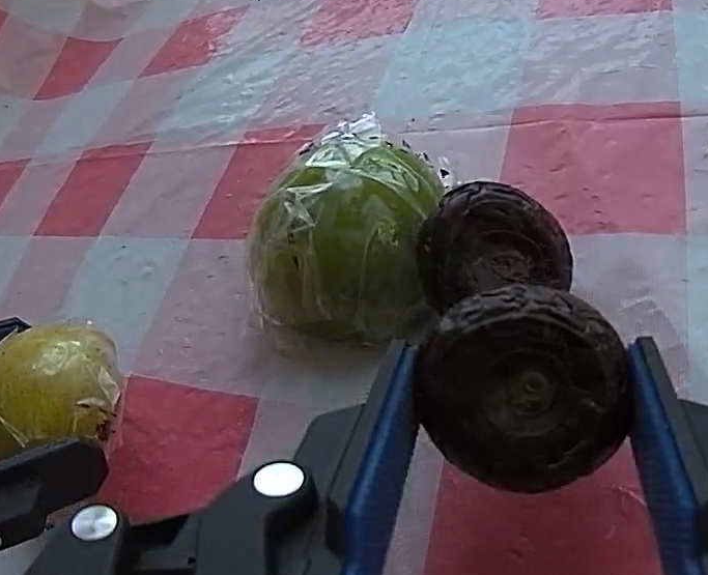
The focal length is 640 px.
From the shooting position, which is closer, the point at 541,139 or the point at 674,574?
the point at 674,574

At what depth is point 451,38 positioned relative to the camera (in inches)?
9.68

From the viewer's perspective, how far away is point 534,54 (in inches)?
8.70

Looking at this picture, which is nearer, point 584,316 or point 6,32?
point 584,316

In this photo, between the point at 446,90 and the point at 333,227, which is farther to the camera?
the point at 446,90

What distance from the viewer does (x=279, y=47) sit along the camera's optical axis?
11.65 inches

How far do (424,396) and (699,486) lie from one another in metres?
0.054

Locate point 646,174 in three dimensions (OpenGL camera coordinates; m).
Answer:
(0.085, 0.032, -0.170)

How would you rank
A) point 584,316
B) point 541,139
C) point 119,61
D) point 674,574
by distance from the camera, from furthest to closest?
point 119,61, point 541,139, point 584,316, point 674,574

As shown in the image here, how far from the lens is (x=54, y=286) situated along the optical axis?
0.843ft

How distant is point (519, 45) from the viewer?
0.227 metres

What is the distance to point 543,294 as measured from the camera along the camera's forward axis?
11.1cm

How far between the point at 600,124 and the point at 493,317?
0.110 metres

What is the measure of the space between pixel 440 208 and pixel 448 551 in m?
0.082

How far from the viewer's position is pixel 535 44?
225 mm

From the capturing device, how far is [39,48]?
1.335 feet

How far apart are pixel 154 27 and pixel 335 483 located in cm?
37.5

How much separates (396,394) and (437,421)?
12 millimetres

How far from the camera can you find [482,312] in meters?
0.111

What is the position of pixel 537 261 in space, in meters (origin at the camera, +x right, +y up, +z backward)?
(0.043, 0.006, -0.145)

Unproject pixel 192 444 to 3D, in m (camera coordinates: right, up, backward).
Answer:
(-0.049, -0.047, -0.182)

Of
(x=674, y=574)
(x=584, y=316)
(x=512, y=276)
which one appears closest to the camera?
(x=674, y=574)

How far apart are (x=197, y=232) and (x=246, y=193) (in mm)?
24
